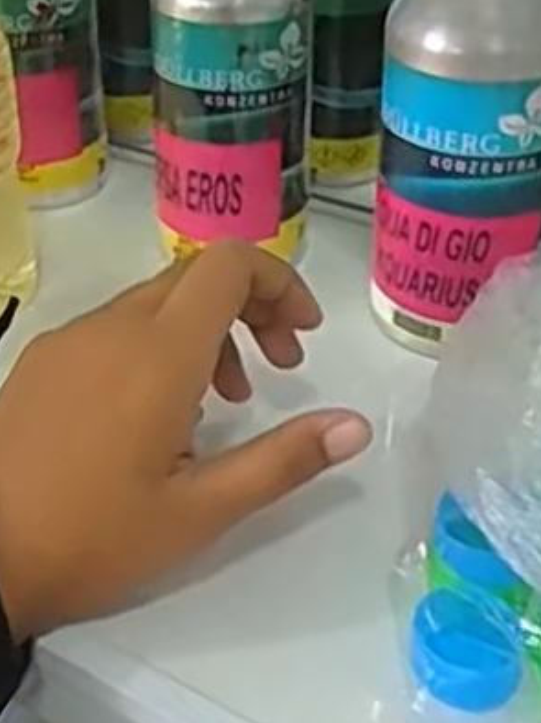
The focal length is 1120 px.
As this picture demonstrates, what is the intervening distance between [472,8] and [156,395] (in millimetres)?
193

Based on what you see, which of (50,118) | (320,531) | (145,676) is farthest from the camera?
(50,118)

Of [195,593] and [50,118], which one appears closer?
[195,593]

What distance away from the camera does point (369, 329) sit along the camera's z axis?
0.514m

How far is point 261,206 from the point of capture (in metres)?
0.508

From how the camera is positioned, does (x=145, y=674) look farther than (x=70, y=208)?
No

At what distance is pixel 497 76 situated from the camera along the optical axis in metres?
0.421

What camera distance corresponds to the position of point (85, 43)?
21.52 inches

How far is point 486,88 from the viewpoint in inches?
16.69

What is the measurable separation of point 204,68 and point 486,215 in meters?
0.132

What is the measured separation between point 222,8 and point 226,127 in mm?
59

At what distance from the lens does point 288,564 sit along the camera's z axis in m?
0.396

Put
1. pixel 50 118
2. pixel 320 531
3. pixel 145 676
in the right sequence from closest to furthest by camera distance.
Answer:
1. pixel 145 676
2. pixel 320 531
3. pixel 50 118

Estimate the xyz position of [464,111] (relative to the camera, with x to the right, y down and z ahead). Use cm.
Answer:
(7.4, -9.5, 42.7)

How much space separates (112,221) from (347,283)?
0.150 m

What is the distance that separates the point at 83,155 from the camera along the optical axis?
0.580 m

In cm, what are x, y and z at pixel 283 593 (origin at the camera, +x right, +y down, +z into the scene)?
(0.3, 7.3, 38.6)

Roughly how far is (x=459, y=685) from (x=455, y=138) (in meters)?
0.192

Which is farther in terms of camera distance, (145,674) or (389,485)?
(389,485)

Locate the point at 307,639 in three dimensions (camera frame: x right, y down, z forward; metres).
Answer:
(0.010, 0.084, 0.374)

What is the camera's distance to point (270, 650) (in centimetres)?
37.1

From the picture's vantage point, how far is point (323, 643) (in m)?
0.373

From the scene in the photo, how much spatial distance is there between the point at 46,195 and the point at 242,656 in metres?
0.291
